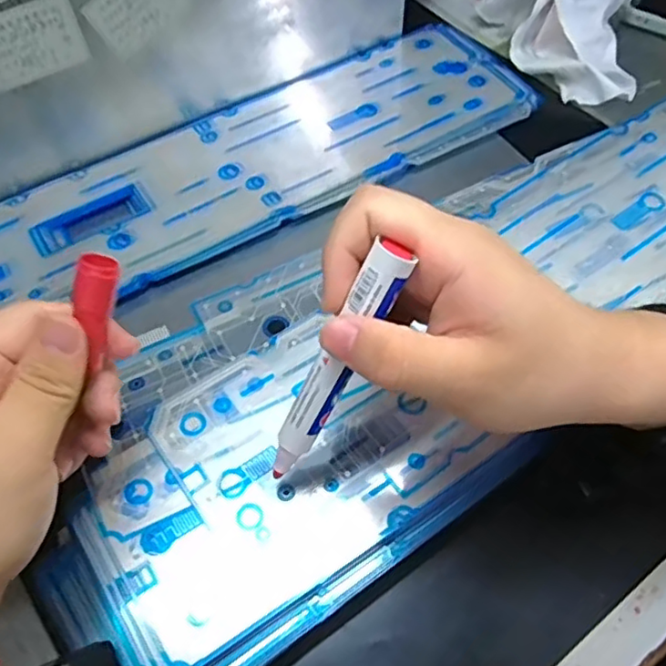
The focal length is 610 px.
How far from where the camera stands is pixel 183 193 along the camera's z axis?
1.384 ft

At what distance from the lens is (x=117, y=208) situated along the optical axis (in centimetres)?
41.9

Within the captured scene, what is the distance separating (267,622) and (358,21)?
1.436 ft

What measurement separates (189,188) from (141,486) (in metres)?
0.221

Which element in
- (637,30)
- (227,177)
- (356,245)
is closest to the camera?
(356,245)

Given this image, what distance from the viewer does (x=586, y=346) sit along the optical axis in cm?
21.7

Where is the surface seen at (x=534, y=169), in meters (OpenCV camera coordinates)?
(0.126, -0.101, 0.388)

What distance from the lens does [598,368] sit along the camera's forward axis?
21.7 cm

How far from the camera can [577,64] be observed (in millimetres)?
480

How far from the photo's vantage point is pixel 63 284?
38.1 cm

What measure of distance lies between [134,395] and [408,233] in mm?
172

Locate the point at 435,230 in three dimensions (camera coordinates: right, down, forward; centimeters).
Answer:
(3.6, -3.4, 21.1)

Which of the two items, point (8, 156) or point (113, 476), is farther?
point (8, 156)

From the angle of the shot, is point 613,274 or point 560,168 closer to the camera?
point 613,274

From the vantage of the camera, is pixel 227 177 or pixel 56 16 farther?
pixel 227 177

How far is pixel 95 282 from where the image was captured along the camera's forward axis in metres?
0.221

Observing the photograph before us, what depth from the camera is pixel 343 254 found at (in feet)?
0.718

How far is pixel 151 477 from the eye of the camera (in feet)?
0.932

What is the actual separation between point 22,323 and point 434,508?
0.189 meters

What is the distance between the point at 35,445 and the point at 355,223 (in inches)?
5.28

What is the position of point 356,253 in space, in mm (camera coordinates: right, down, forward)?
(9, -27, 219)

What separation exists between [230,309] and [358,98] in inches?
8.75

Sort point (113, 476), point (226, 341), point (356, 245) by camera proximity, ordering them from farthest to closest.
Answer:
point (226, 341) → point (113, 476) → point (356, 245)
